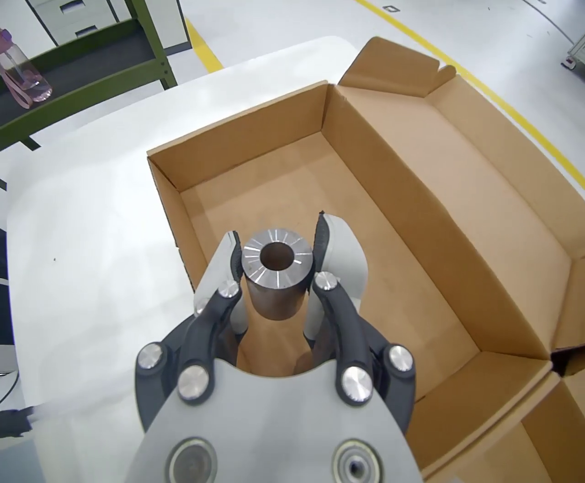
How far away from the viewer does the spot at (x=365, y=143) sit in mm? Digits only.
224
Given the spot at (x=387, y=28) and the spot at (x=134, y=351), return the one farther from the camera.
spot at (x=387, y=28)
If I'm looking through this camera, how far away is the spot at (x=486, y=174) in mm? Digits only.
249
